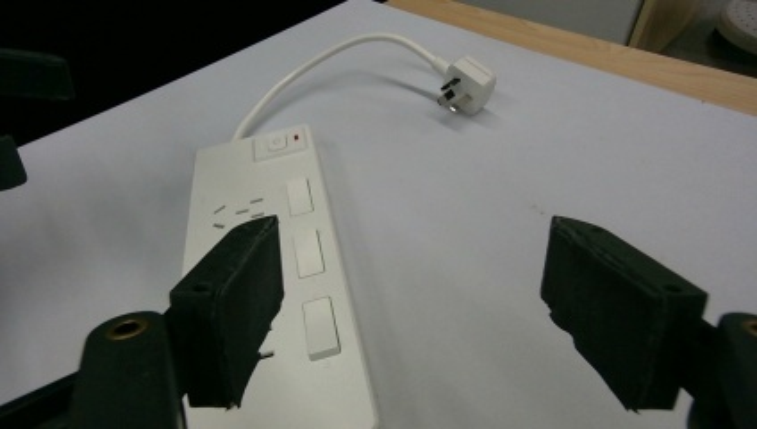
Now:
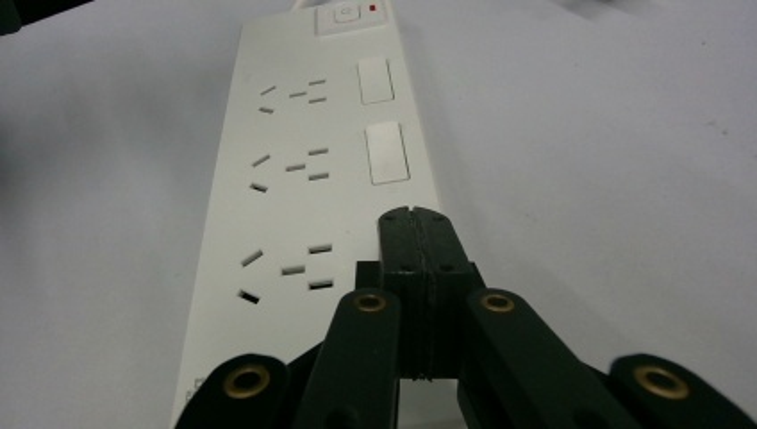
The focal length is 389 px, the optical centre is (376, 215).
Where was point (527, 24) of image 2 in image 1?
[414, 137]
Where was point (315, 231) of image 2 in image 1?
hidden
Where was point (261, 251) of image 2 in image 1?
hidden
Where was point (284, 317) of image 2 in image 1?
hidden
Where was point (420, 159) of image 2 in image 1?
[332, 256]
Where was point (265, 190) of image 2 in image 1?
hidden
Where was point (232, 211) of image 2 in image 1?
hidden
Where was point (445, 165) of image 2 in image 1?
[356, 253]
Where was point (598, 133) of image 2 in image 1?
[462, 219]
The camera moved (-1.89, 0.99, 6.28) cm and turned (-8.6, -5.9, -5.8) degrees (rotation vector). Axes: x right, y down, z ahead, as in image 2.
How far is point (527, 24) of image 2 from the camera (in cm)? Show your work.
Match in image 1: (414, 137)
Lens distortion: small
With the camera's turn undone = (414, 137) rotated by (8.6, 5.9, 5.8) degrees = (469, 79)
Shift in x = 469 - 527 = -58 px
Pixels from centre = 469 - 376 = 93 px
Depth = (focal length · move right - pixels from centre · move ahead) / shift = (389 · (-1.89) - 93 · 6.28) / (-58) = (-735.21 - 584.04) / (-58) = -1319.25 / (-58) = 22.7 cm
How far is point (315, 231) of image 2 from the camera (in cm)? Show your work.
Match in image 1: hidden, so can't triangulate
Depth ≈ 13.2 cm
